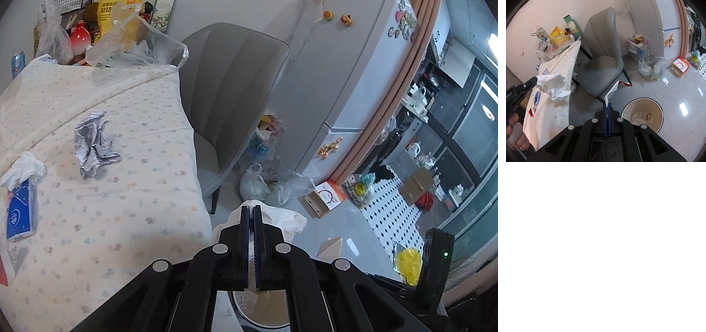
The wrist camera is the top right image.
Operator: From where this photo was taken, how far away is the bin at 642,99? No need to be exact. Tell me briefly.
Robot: Measured from the camera, the bin at 642,99 is 40 cm away.
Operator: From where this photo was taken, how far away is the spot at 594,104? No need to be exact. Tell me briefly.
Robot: Measured from the camera, the spot at 594,104 is 103 cm away.
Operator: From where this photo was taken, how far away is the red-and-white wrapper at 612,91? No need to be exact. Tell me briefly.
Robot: Measured from the camera, the red-and-white wrapper at 612,91 is 14 cm away.
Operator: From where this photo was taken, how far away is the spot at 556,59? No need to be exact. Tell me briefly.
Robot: Measured from the camera, the spot at 556,59 is 53 cm away.
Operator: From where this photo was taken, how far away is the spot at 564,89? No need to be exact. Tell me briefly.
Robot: Measured from the camera, the spot at 564,89 is 17 cm away.
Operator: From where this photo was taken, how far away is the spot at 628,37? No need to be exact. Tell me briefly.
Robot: Measured from the camera, the spot at 628,37 is 92 cm away.
